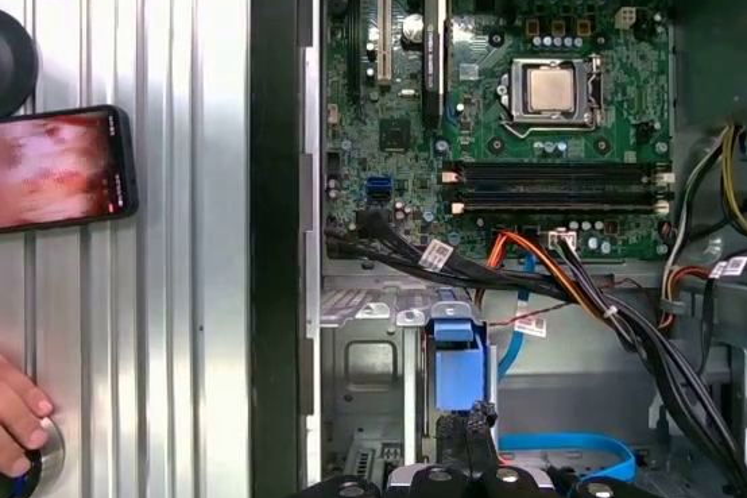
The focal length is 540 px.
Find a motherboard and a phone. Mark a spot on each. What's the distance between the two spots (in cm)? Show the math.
Motherboard: at (499, 53), depth: about 37.5 cm
Phone: at (68, 162), depth: about 36.7 cm
Difference in the image plane: about 30.9 cm
Depth difference = 37.5 - 36.7 = 0.8 cm
Straight-line distance = sqrt(difference in the image plane^2 + depth difference^2) = sqrt(30.9^2 + 0.8^2) = 30.9 cm
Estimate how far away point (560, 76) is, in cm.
37.2
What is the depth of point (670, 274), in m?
0.365
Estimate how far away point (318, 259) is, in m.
0.223
